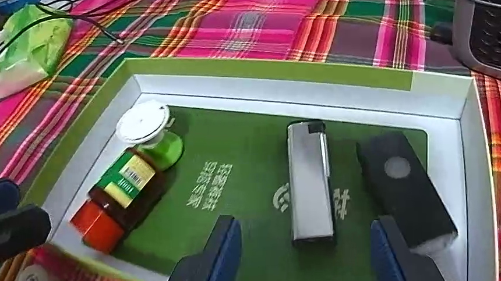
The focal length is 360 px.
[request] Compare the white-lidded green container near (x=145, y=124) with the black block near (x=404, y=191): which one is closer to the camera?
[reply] the black block
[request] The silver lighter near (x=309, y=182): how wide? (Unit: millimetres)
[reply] 21 millimetres
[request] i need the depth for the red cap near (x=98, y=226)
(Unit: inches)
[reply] 6.1 inches
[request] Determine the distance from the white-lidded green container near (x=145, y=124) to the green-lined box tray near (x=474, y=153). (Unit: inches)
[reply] 7.1 inches
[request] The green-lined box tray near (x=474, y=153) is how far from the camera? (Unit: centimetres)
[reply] 17.3 centimetres
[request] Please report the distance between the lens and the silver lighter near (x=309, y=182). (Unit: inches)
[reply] 7.2 inches
